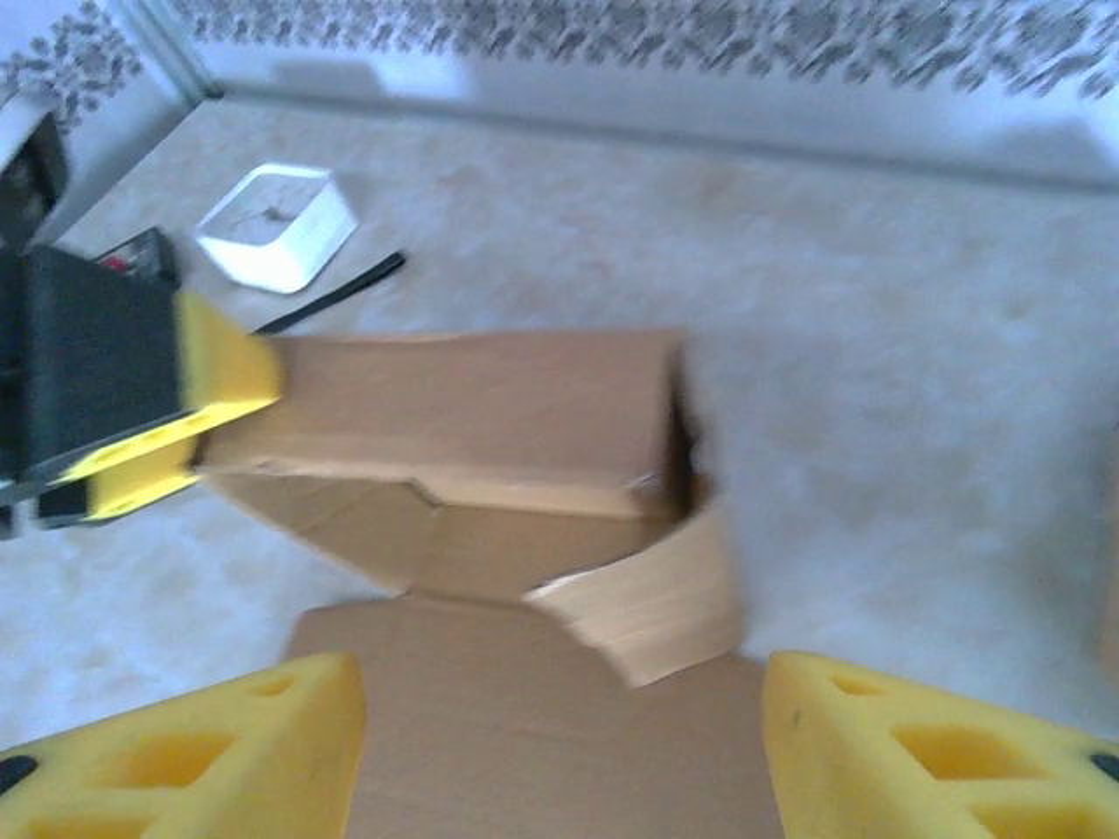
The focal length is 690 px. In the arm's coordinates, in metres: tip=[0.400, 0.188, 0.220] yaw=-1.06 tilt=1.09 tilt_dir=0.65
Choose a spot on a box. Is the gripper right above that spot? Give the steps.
Box: at (562, 689)
Where the gripper would land: (695, 831)
Offset right in the image ≈ -0.050 m
Offset up in the image ≈ 0.054 m
Image right, in the arm's axes = (cos(yaw), sin(yaw)) = (cos(-1.06), sin(-1.06)) = (0.489, -0.872)
Image up, in the arm's axes = (-sin(yaw), cos(yaw)) = (0.872, 0.489)
Move = offset right · image right + offset up · image up = -0.050 · (0.489, -0.872) + 0.054 · (0.872, 0.489) = (0.023, 0.070) m
Target = tip + move = (0.400, 0.188) + (0.023, 0.070) = (0.423, 0.258) m
Distance to move = √(0.023² + 0.070²) = 0.074 m
Lined up (within 0.02 m)? 0.074 ≥ 0.02, so no
